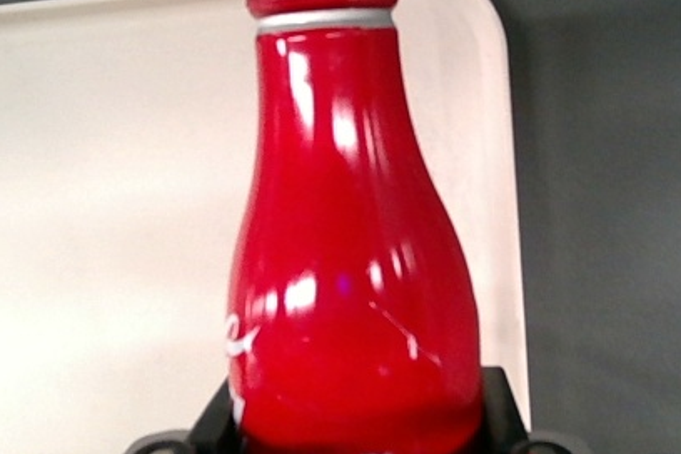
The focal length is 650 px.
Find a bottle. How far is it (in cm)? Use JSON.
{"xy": [354, 379], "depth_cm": 10.5}
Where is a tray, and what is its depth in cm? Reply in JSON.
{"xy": [57, 146], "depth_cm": 25.8}
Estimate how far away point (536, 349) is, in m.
0.24
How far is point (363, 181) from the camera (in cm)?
10.8
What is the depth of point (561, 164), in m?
0.24
